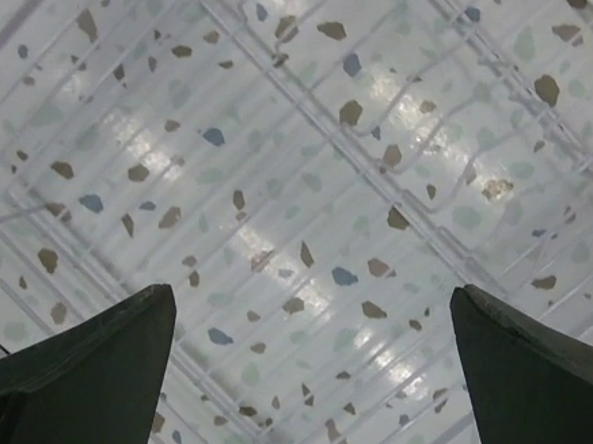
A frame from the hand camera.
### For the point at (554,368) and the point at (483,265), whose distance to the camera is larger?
The point at (483,265)

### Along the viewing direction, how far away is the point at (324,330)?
Around 38.7 cm

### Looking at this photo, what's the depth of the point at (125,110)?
Around 38.2 cm

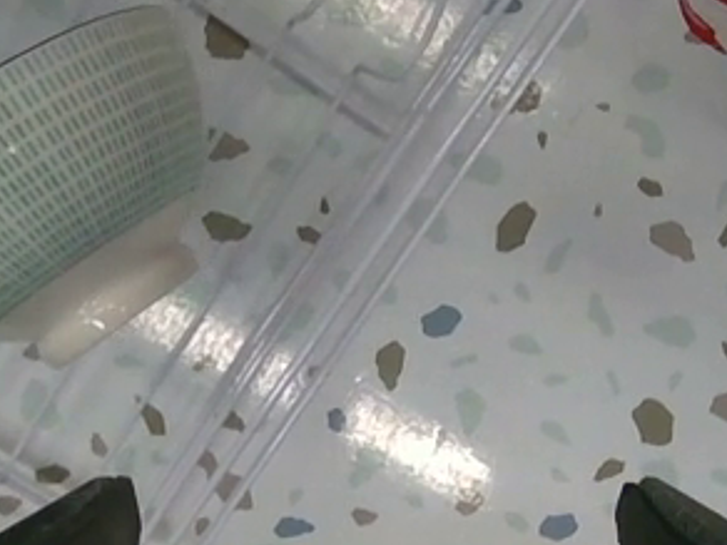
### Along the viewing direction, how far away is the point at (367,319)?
Around 38.3 cm

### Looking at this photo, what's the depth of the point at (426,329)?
Around 38.4 cm

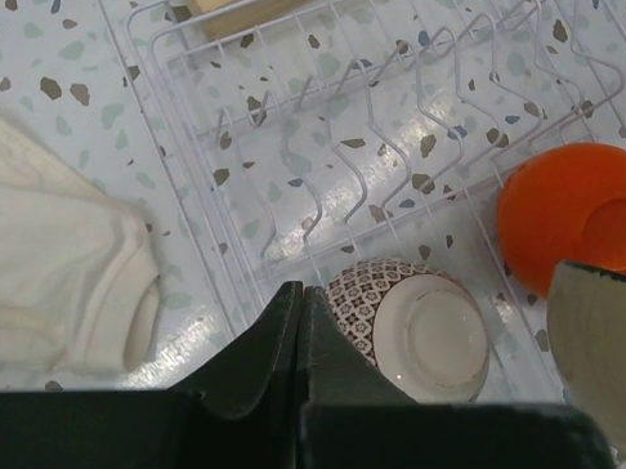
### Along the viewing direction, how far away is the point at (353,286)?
Around 29.4 cm

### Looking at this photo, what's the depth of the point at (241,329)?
Around 36.1 cm

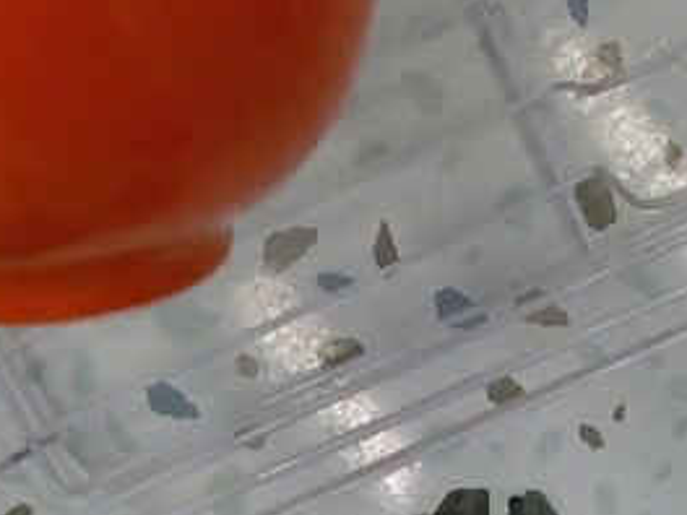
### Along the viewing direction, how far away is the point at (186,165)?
Around 13.6 cm

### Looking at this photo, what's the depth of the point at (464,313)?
Around 33.9 cm

